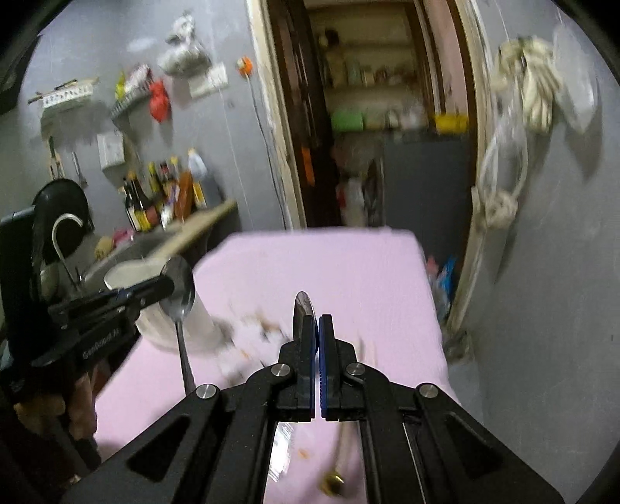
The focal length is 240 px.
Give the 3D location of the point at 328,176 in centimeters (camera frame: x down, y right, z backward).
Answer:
(-57.9, 11.1, -154.7)

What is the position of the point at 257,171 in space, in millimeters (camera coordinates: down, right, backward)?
(-331, -198, -820)

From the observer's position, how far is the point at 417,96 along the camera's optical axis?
1.471m

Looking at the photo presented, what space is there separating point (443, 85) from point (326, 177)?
115.2cm

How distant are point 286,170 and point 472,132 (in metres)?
0.703

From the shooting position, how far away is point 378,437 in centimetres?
4.8

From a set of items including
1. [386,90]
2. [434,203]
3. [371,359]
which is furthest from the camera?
[386,90]

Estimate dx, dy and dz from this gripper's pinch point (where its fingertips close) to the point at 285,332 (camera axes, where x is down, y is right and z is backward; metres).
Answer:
(0.063, -0.038, -0.196)

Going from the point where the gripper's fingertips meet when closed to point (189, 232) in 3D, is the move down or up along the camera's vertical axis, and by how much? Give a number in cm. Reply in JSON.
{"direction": "up", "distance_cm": 13.4}

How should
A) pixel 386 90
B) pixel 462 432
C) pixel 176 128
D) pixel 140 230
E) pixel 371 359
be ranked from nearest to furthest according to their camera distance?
pixel 462 432
pixel 371 359
pixel 176 128
pixel 140 230
pixel 386 90

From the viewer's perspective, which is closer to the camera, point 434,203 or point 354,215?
point 434,203

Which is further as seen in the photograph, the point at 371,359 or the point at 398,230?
the point at 398,230

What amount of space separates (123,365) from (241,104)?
0.832 metres

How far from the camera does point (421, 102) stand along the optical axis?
1.443 metres

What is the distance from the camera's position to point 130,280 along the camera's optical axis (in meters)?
0.316

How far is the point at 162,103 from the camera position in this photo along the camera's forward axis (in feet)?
2.144

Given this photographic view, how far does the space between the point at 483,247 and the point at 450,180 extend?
1.387 feet

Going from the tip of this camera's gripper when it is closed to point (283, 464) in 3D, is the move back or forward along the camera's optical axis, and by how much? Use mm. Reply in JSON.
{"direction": "forward", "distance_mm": 39}

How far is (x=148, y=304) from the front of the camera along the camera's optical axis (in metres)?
0.160

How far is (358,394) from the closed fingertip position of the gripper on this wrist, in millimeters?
61

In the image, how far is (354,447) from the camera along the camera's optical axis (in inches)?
6.89

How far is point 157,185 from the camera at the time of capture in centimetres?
84.7

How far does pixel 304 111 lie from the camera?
1.328m

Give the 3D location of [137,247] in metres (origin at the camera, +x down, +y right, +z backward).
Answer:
(-0.060, -0.733, -0.806)

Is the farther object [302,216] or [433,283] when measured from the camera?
[433,283]

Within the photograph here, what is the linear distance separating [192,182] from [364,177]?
1349 mm

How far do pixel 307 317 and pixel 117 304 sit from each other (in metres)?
0.130
